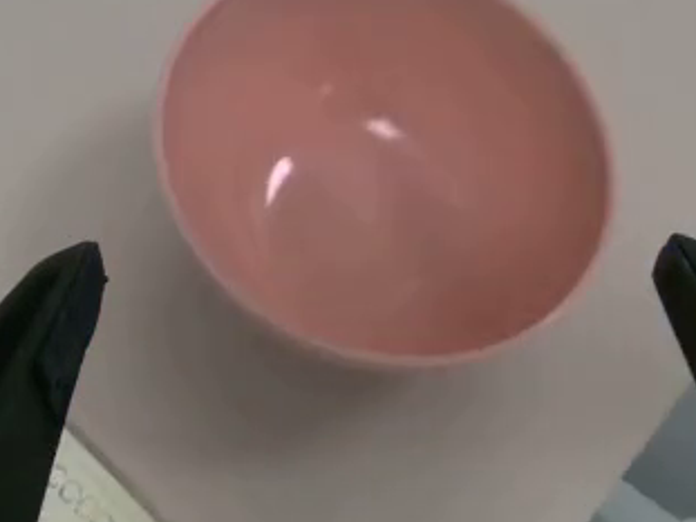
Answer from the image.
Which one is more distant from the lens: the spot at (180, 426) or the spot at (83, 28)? spot at (83, 28)
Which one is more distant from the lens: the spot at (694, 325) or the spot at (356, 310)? spot at (356, 310)
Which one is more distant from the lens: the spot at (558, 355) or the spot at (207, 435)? spot at (558, 355)
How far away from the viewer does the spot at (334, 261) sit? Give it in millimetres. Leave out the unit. 283
